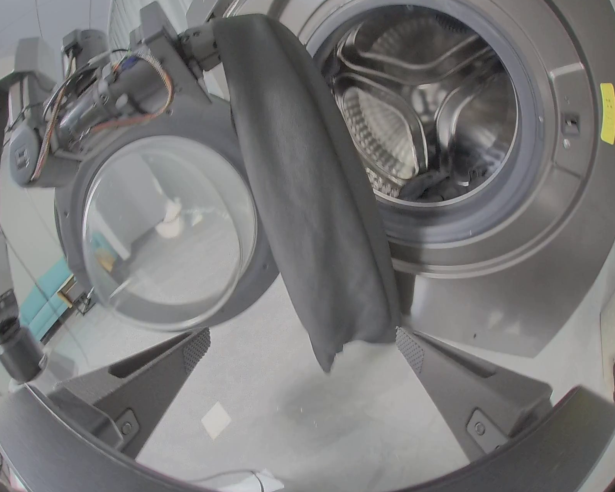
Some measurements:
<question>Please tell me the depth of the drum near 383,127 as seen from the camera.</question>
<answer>46.6 centimeters, roughly.</answer>
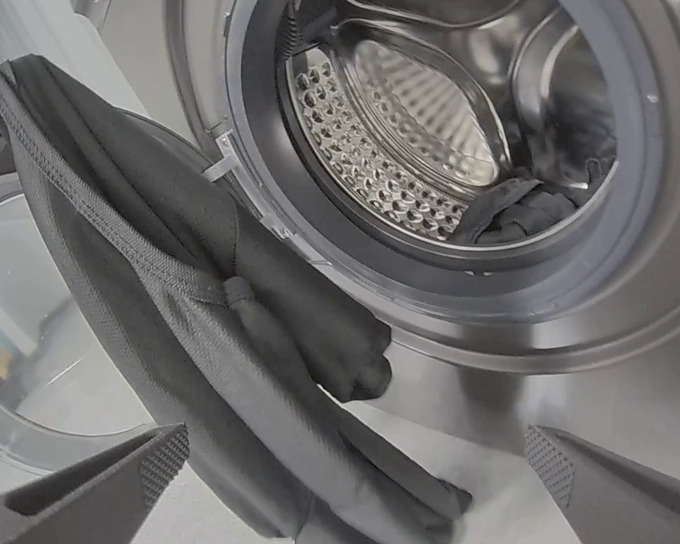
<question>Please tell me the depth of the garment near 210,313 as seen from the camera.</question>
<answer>15.4 centimeters, roughly.</answer>
